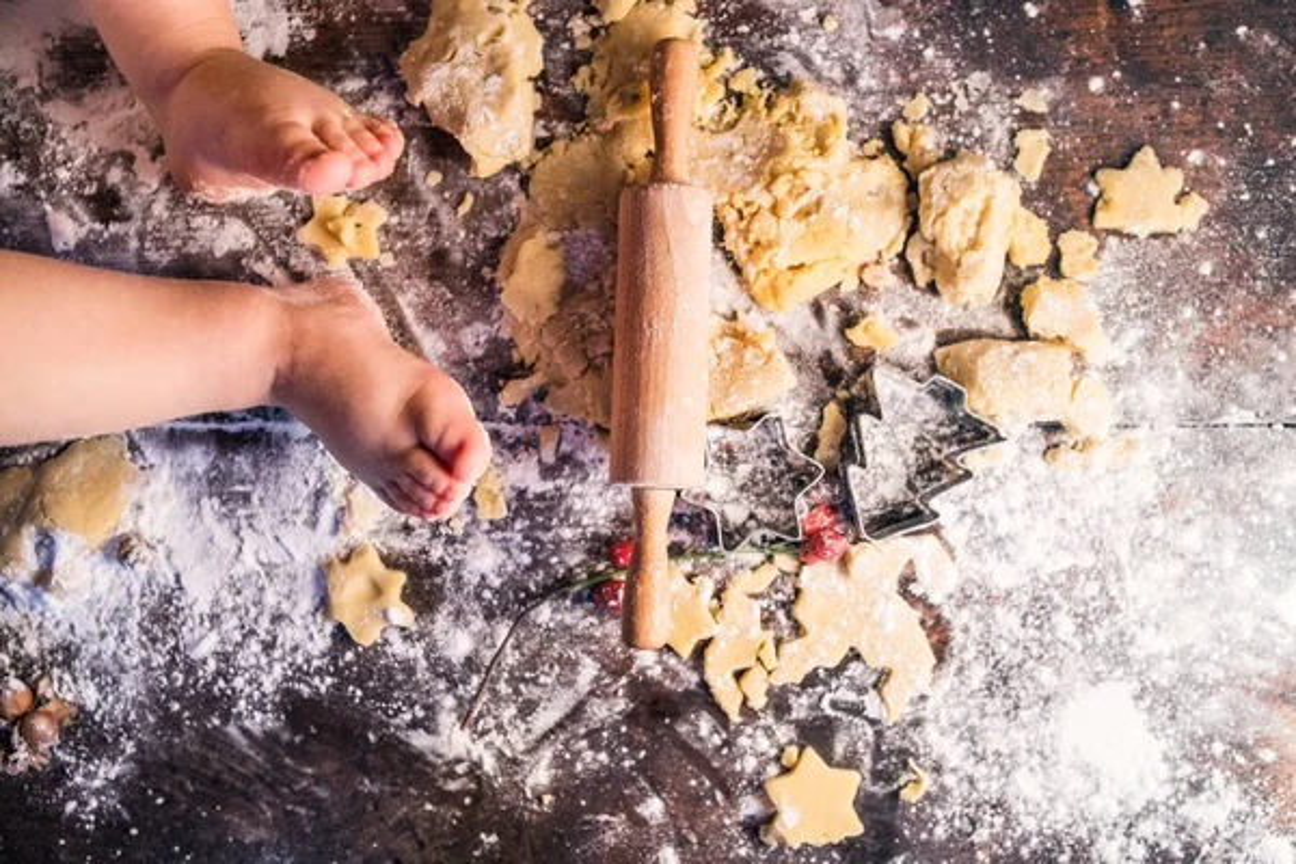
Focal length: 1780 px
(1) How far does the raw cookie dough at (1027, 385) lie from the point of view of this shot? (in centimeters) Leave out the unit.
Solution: 82
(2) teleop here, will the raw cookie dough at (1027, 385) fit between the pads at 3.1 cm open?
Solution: No.
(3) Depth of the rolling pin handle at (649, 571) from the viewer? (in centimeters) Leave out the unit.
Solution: 79
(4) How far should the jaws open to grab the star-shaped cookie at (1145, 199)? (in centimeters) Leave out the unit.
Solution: 5
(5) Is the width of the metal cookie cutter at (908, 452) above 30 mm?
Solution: Yes.
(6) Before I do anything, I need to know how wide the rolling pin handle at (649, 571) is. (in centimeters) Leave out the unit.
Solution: 2
